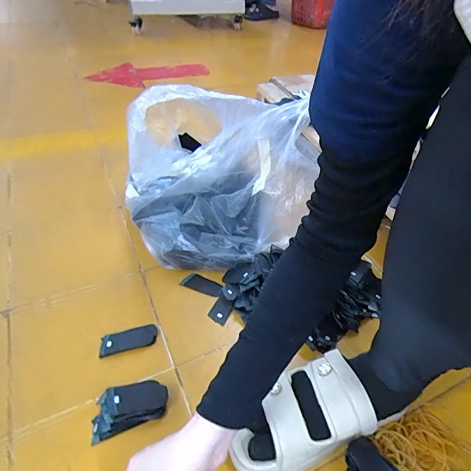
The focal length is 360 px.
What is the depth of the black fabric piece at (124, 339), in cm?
54.4
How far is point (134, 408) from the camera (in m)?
0.46
